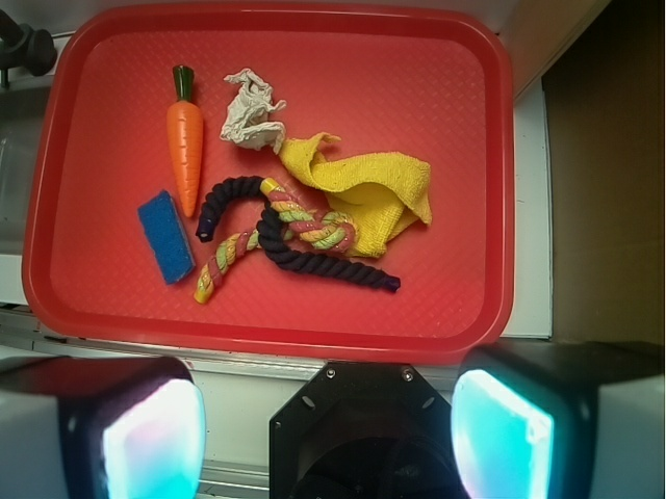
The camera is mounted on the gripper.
[INFO] point (374,183) depth from viewpoint: 0.26 metres
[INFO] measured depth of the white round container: not in view
[INFO] sponge (x, y): (164,235)
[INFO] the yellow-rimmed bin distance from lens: not in this picture
